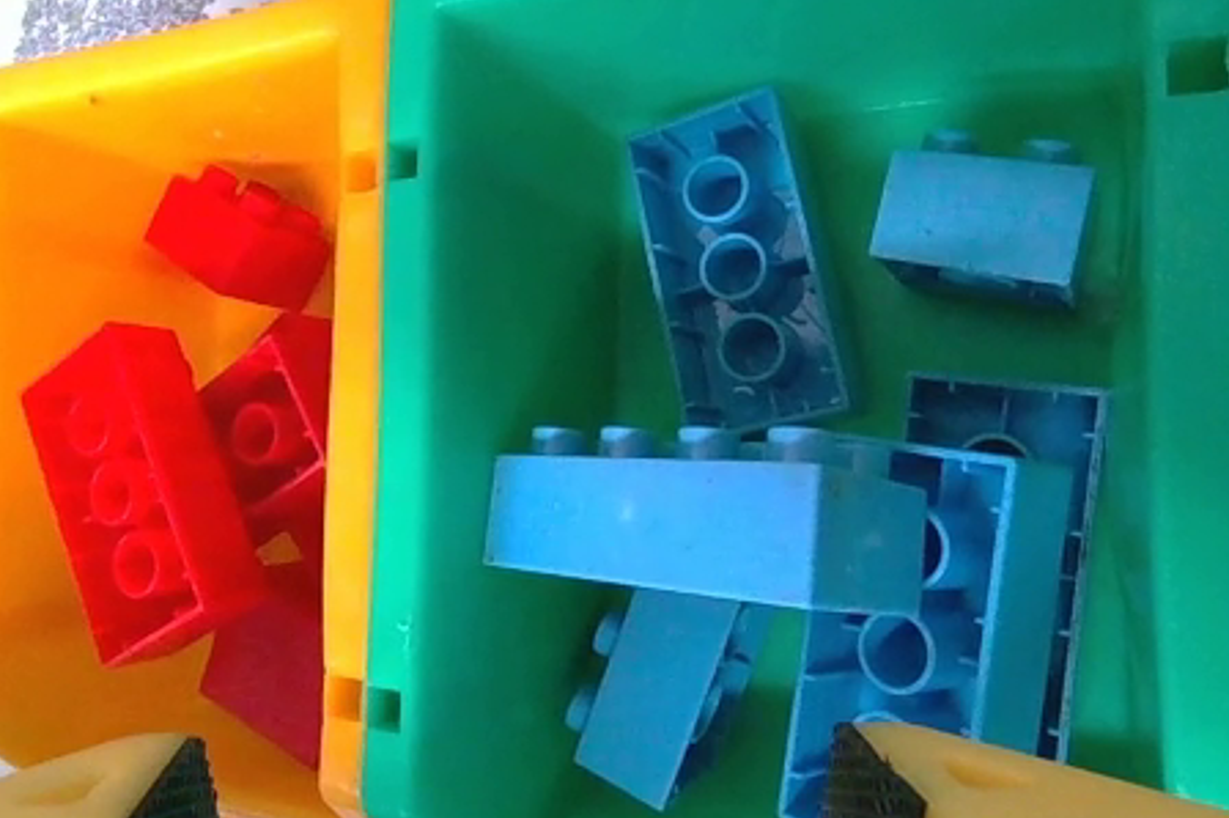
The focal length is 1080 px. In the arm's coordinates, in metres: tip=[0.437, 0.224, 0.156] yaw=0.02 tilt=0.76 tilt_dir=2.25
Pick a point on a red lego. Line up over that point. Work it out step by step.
Red lego: at (144, 495)
Where the gripper would land: (805, 653)
Offset right in the picture ~ -0.123 m
Offset up in the picture ~ 0.028 m
Picture right, in the arm's axes = (cos(yaw), sin(yaw)) = (cos(0.02), sin(0.02)) = (1.000, 0.020)
Picture up, in the arm's axes = (-sin(yaw), cos(yaw)) = (-0.020, 1.000)
Move = offset right * picture right + offset up * picture up = -0.123 * (1.000, 0.020) + 0.028 * (-0.020, 1.000) = (-0.124, 0.026) m
Goal = tip + move = (0.437, 0.224) + (-0.124, 0.026) = (0.313, 0.250) m
Length of the move = sqrt((-0.124)**2 + 0.026**2) = 0.127 m
Lined up to begin with (within 0.02 m)? 0.127 >= 0.02, so no
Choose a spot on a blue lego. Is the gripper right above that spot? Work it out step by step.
Blue lego: at (972, 220)
Where the gripper would land: (805, 653)
Offset right in the picture ~ 0.028 m
Offset up in the picture ~ 0.069 m
Picture right, in the arm's axes = (cos(yaw), sin(yaw)) = (cos(0.02), sin(0.02)) = (1.000, 0.020)
Picture up, in the arm's axes = (-sin(yaw), cos(yaw)) = (-0.020, 1.000)
Move = offset right * picture right + offset up * picture up = 0.028 * (1.000, 0.020) + 0.069 * (-0.020, 1.000) = (0.027, 0.070) m
Goal = tip + move = (0.437, 0.224) + (0.027, 0.070) = (0.464, 0.294) m
Length of the move = sqrt(0.027**2 + 0.070**2) = 0.075 m
Lined up (within 0.02 m)? 0.075 >= 0.02, so no
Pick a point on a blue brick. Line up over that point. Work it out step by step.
Blue brick: at (714, 520)
Where the gripper would land: (805, 653)
Offset right in the picture ~ -0.004 m
Offset up in the picture ~ 0.022 m
Picture right, in the arm's axes = (cos(yaw), sin(yaw)) = (cos(0.02), sin(0.02)) = (1.000, 0.020)
Picture up, in the arm's axes = (-sin(yaw), cos(yaw)) = (-0.020, 1.000)
Move = offset right * picture right + offset up * picture up = -0.004 * (1.000, 0.020) + 0.022 * (-0.020, 1.000) = (-0.004, 0.022) m
Goal = tip + move = (0.437, 0.224) + (-0.004, 0.022) = (0.433, 0.246) m
Length of the move = sqrt((-0.004)**2 + 0.022**2) = 0.022 m
Lined up to begin with (within 0.02 m)? 0.022 >= 0.02, so no
